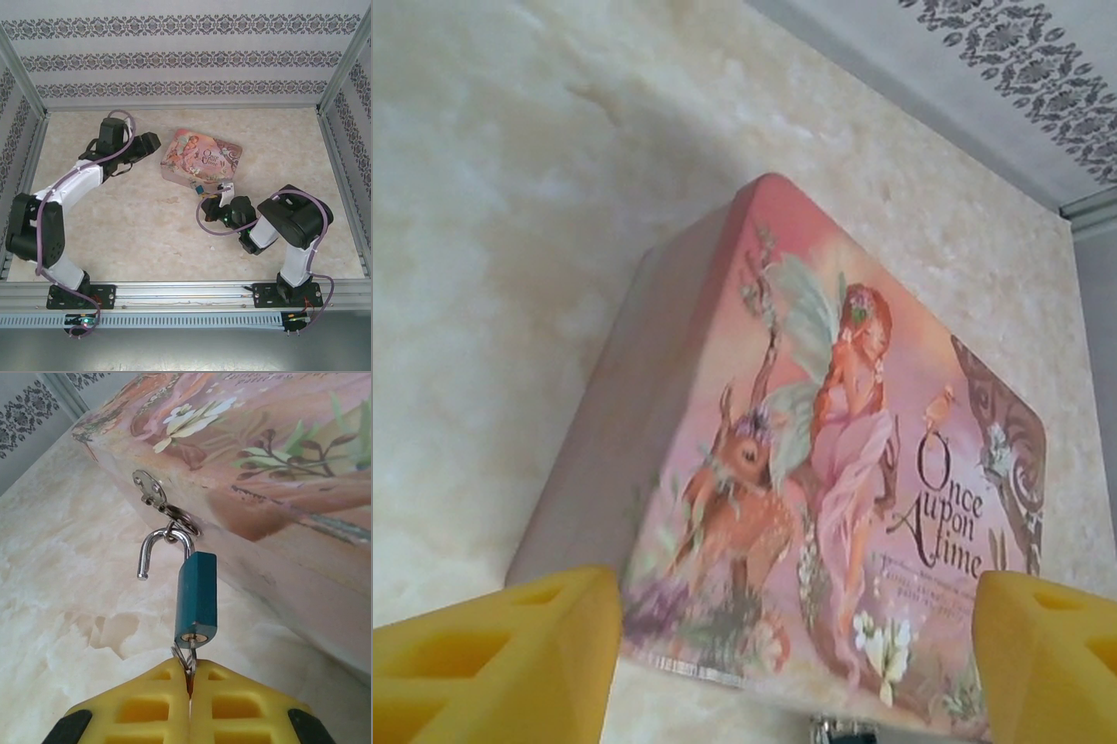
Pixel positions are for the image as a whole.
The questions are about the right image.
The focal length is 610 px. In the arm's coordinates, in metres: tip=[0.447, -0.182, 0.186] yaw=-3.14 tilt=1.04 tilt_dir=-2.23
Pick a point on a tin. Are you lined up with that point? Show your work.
Tin: pixel (833, 465)
Spot straight below the gripper: (438, 575)
Offset right in the picture ≈ 0.104 m
Offset up in the picture ≈ 0.041 m
Picture right, in the arm's axes = (cos(yaw), sin(yaw)) = (cos(-3.14), sin(-3.14)) = (-1.000, -0.002)
Picture up, in the arm's axes = (-sin(yaw), cos(yaw)) = (0.002, -1.000)
Move = offset right * picture right + offset up * picture up = 0.104 * (-1.000, -0.002) + 0.041 * (0.002, -1.000) = (-0.104, -0.041) m
Goal = tip + move = (0.447, -0.182) + (-0.104, -0.041) = (0.343, -0.223) m
Length of the move = sqrt((-0.104)^2 + (-0.041)^2) = 0.112 m
Lined up (within 0.02 m)? 0.112 >= 0.02, so no
